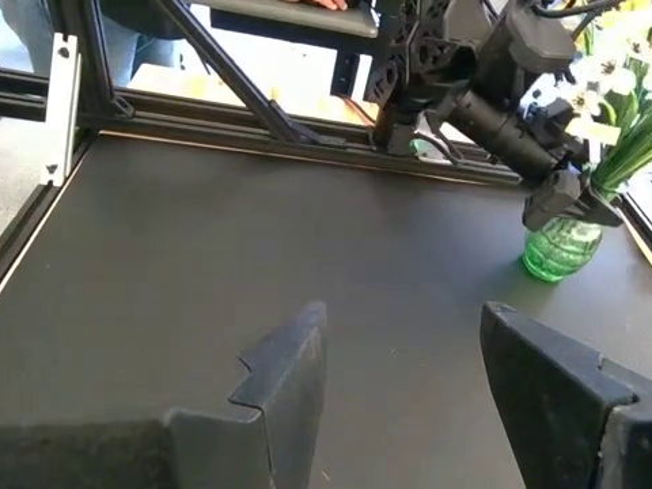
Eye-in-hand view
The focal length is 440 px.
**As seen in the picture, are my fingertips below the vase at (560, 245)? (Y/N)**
Y.

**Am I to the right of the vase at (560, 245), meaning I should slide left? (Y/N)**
N.

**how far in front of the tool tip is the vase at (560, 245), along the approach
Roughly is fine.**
The vase at (560, 245) is 35 cm ahead.

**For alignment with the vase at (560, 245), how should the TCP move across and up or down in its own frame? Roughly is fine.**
You'd move 19 cm right and 11 cm down.

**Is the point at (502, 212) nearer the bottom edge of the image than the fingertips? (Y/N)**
N.

